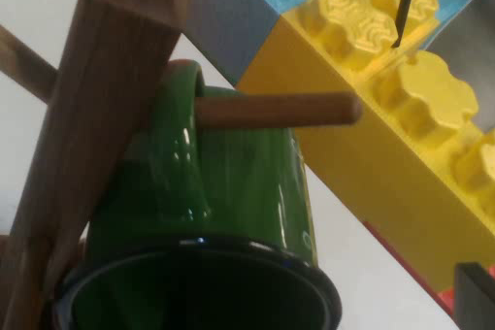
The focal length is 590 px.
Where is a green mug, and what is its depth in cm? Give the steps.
Position in the image: (201, 253)
Edge pixels: (108, 190), (340, 308)
Apparent size = √((340 - 108)² + (308 - 190)²) = 260 px
Actual size ≈ 8.5 cm
Depth = focal length · actual size / apparent size = 590 · 8.5 / 260 = 19.3 cm
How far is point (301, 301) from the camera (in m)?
0.204
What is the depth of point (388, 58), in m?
0.979
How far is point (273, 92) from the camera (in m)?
1.005
